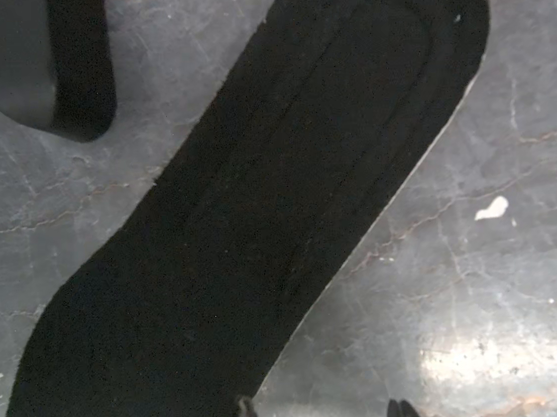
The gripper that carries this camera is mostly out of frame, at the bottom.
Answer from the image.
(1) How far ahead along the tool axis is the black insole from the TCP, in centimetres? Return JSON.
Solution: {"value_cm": 4.6}
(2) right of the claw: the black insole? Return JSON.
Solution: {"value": false}
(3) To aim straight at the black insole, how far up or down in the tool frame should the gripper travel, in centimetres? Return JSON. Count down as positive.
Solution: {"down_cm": -3.0}
